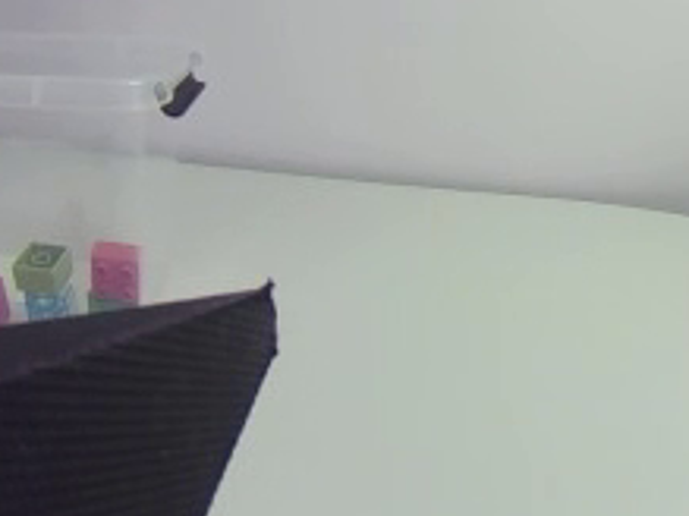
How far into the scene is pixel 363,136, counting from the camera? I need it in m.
0.80
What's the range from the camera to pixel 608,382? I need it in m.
0.43
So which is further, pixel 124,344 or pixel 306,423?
pixel 306,423
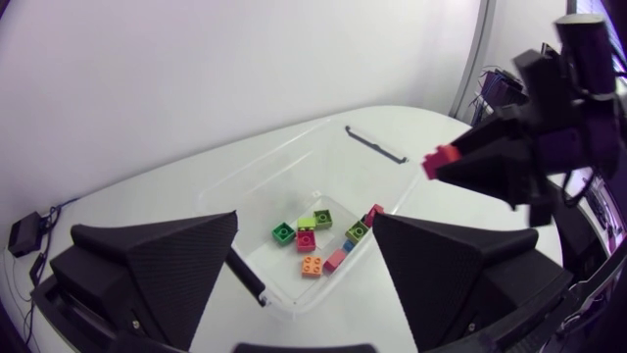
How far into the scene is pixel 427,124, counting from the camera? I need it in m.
0.74
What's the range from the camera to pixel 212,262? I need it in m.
0.08
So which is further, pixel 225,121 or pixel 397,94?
pixel 397,94
